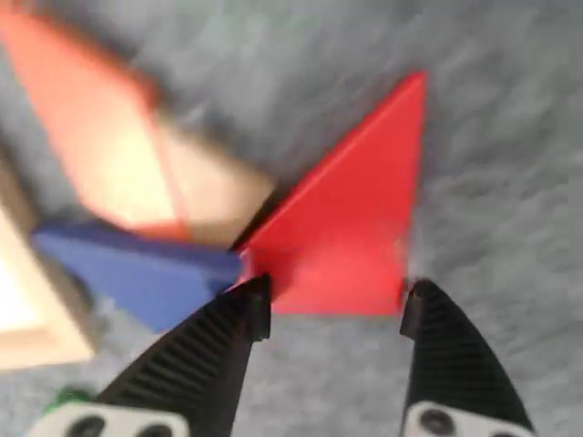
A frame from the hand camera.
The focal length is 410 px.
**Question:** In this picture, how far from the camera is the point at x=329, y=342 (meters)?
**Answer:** 0.136 m from the camera.

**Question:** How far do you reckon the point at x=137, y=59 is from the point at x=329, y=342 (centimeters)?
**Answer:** The distance is about 10.0 cm.

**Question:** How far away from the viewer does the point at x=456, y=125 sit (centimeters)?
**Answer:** I'd say 9.4 cm.

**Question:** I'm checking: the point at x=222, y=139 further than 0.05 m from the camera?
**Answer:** yes

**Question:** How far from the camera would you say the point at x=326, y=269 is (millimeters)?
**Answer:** About 119 mm.

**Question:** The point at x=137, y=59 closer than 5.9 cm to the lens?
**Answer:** no

